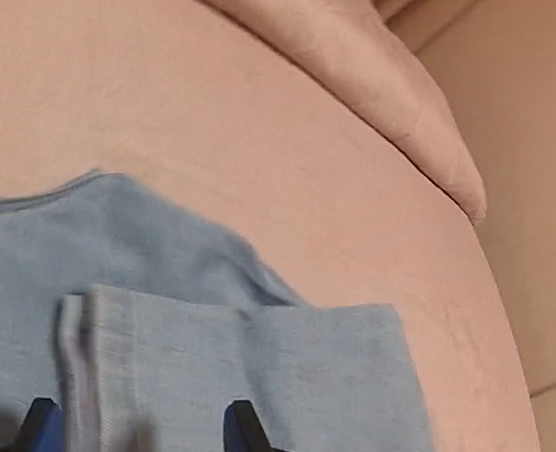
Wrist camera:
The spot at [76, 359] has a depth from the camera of 5.9 inches.
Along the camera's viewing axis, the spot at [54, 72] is 9.7 inches out.
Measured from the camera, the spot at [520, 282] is 40.8 inches away.
